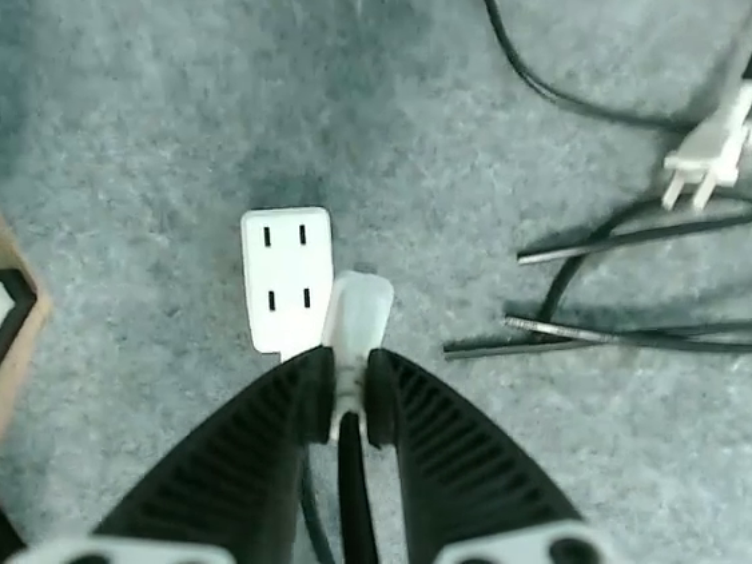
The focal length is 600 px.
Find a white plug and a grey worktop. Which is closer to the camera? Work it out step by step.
White plug: pixel (357, 308), depth ≈ 13.3 cm
Grey worktop: pixel (112, 124), depth ≈ 21.4 cm
Comparison: 13.3 < 21.4
Answer: white plug
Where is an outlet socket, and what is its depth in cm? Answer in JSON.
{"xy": [286, 271], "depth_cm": 20.4}
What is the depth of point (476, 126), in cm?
22.8
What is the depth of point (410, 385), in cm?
11.2
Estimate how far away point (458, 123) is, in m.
0.227
